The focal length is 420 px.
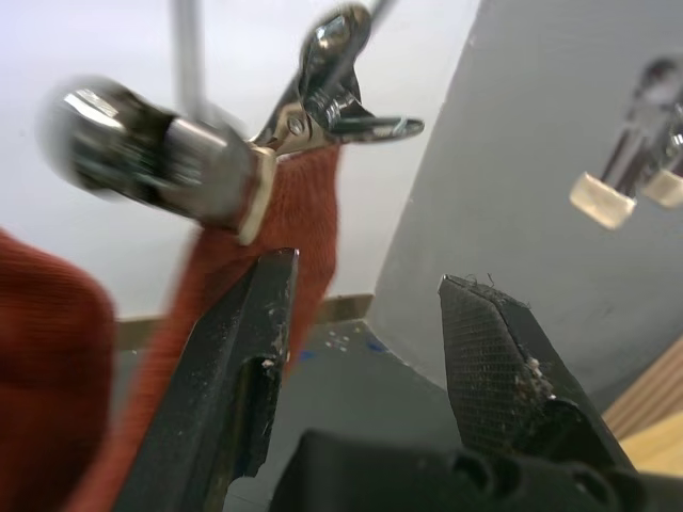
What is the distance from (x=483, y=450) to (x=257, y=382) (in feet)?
0.131

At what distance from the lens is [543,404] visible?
63mm

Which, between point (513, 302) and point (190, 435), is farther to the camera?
point (513, 302)

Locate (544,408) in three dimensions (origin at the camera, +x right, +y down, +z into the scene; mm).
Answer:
(31, 23, 63)

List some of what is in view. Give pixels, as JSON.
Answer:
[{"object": "small metal clip", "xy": [319, 76]}]

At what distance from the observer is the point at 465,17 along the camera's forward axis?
0.753 metres

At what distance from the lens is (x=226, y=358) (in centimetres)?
6.4

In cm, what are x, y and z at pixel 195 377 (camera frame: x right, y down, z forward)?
(-2.1, 1.8, 6.1)

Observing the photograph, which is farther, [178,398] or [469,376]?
[469,376]

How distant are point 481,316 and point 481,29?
0.815 m

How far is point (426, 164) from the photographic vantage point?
2.847 feet

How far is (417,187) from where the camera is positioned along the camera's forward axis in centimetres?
89.4

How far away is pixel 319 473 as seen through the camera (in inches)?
1.86

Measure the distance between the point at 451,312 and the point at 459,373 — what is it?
0.049ft

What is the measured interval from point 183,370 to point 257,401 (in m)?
0.013

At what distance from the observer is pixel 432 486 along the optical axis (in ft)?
0.155

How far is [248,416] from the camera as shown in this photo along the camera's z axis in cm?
6.7
